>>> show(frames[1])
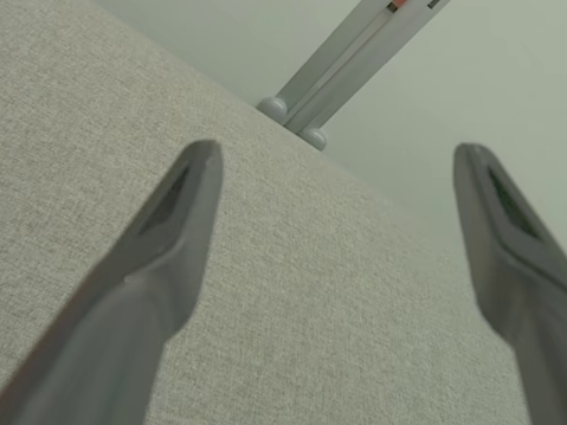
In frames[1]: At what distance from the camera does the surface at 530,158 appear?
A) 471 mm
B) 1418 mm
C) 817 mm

C

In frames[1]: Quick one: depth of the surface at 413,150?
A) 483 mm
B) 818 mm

B

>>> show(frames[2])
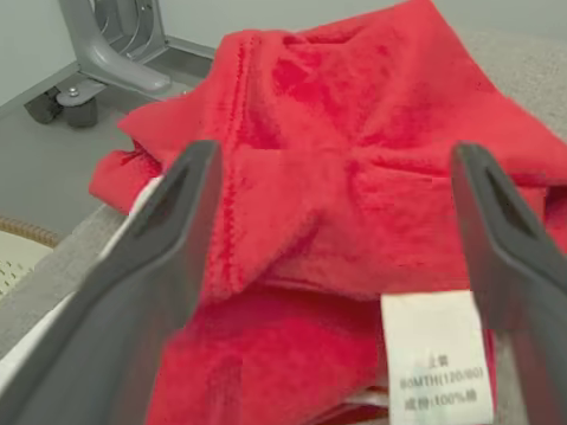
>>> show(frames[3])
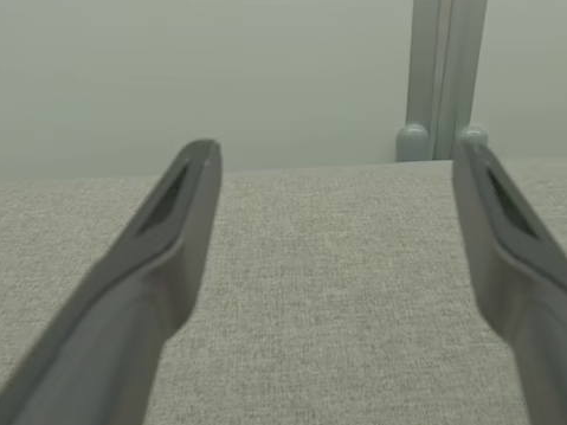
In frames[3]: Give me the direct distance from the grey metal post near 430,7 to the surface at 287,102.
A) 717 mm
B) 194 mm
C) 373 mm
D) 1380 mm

B

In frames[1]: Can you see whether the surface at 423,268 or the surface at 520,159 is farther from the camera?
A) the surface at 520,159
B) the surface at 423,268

A

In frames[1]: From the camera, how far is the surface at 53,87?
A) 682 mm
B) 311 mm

B

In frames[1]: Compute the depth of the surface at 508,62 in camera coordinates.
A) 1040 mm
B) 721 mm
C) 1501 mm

B

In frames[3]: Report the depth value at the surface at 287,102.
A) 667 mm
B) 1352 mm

A

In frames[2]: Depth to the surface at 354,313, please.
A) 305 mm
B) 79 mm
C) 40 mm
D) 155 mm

D

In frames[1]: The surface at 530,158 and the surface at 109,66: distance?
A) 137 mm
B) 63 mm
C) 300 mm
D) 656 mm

D

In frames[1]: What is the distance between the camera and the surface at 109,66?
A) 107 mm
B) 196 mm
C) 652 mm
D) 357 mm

D

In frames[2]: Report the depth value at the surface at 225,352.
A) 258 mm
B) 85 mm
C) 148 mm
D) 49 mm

C

